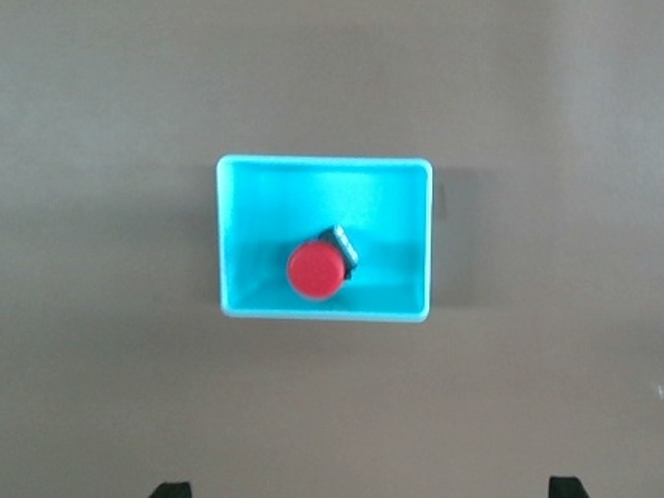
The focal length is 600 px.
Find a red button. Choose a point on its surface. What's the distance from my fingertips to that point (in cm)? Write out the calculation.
Where the fingertips would meet: at (374, 494), depth: about 16.4 cm
Red button: at (316, 268), depth: about 40.5 cm
Ahead = object depth - fingertip depth = 40.5 - 16.4 = 24.1 cm
Right of the fingertips: about -5.4 cm
Down from the fingertips: about -6.1 cm
Straight-line distance = sqrt(ahead^2 + right^2 + down^2) = sqrt(24.1^2 + (-5.4)^2 + (-6.1)^2) = 25.4 cm
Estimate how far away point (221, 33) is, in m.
0.457
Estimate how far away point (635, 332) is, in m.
0.488
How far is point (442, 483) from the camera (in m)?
0.512
